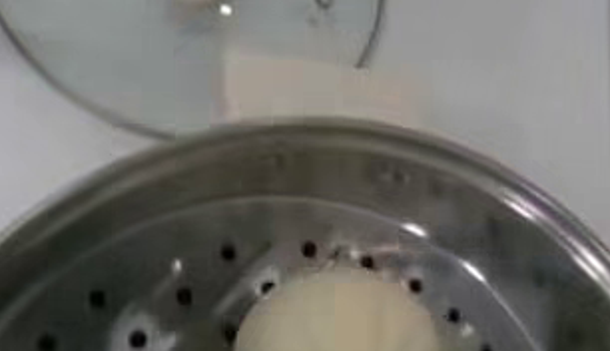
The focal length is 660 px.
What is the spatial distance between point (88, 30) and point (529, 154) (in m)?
0.33

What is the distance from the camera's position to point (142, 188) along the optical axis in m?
0.23

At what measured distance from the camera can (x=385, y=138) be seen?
0.23 meters

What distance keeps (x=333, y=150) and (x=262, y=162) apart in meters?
0.03

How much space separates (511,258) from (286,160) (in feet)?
0.35

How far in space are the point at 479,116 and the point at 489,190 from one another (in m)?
0.28

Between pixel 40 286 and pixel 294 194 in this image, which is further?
pixel 294 194

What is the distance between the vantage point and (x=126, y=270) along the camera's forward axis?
255 mm

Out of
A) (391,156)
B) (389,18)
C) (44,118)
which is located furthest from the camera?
(389,18)

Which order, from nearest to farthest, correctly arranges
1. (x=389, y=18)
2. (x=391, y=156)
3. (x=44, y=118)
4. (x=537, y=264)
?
(x=391, y=156) < (x=537, y=264) < (x=44, y=118) < (x=389, y=18)

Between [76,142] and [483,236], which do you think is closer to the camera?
[483,236]

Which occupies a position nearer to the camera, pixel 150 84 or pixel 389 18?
pixel 150 84

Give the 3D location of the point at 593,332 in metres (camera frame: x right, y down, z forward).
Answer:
(0.115, 0.062, 0.255)

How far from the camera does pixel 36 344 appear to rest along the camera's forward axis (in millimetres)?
236

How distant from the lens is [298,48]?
0.47 metres

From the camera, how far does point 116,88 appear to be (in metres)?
0.43

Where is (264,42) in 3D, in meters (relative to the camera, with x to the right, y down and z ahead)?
(-0.028, -0.090, 0.466)

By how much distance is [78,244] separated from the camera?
233 mm

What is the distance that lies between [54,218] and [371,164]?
113 mm

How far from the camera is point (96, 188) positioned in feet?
0.69

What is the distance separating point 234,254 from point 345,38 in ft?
0.83

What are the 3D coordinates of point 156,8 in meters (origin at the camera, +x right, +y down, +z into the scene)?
(-0.099, -0.110, 0.455)

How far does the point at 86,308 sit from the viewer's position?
9.68 inches
